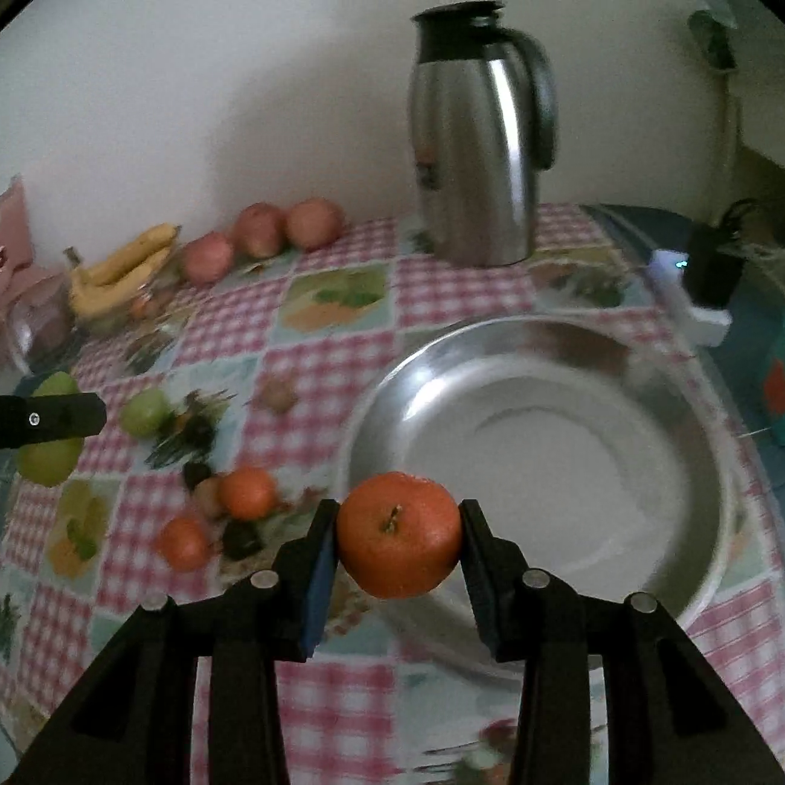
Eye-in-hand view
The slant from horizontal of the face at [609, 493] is 2°.
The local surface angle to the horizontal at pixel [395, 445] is 40°.
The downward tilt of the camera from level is 49°.
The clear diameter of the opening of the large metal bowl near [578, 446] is 21.3 cm.
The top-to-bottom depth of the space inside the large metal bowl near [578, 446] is 3.0 cm.
